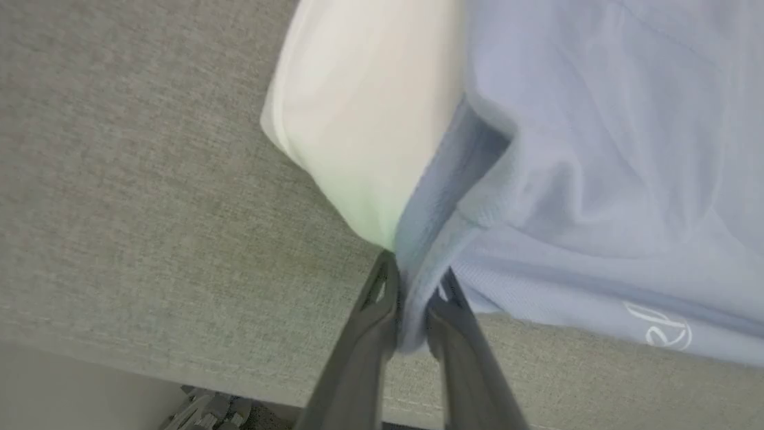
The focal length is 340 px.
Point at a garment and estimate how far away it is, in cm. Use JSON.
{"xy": [366, 86], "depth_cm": 11.3}
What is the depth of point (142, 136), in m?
0.10
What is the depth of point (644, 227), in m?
0.14
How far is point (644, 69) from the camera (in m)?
0.14
